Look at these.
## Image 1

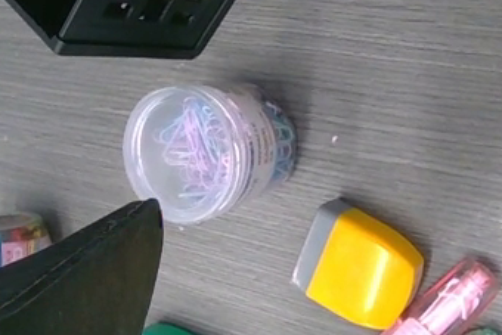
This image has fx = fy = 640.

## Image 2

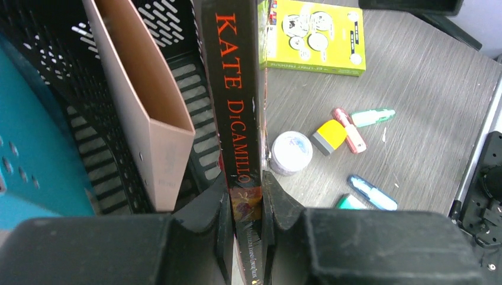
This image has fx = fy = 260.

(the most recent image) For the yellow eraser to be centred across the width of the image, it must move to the left.
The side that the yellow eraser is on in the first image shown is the right.
